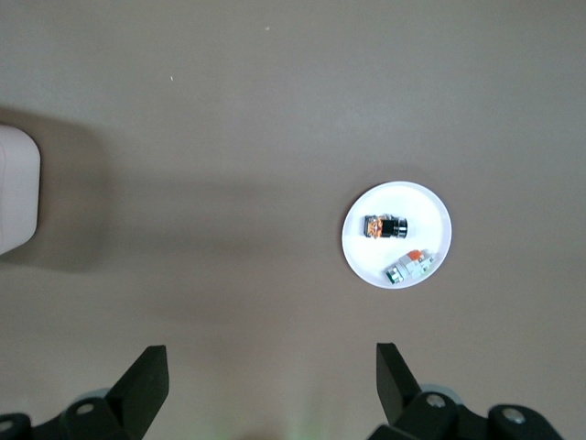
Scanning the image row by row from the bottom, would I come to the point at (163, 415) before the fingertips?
yes
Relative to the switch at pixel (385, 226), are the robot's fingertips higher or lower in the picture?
lower
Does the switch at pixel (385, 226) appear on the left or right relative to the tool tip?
right
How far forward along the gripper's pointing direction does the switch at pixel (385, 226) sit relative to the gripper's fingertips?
41.4 centimeters
